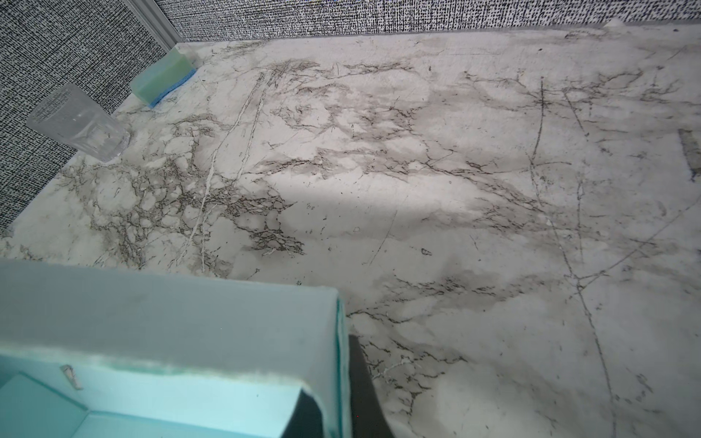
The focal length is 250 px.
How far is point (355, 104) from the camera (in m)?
0.309
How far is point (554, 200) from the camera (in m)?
0.195
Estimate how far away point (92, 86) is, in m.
0.523
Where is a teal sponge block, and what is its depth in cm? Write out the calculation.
Location: (166, 75)
Edge pixels: (138, 97), (186, 58)
Size in pixels = √((186 - 138)² + (97 - 58)²) = 62 px
Physical size ≈ 10.8 cm
Depth = focal length × physical size / size in pixels = 250 × 10.8 / 62 = 43.5 cm
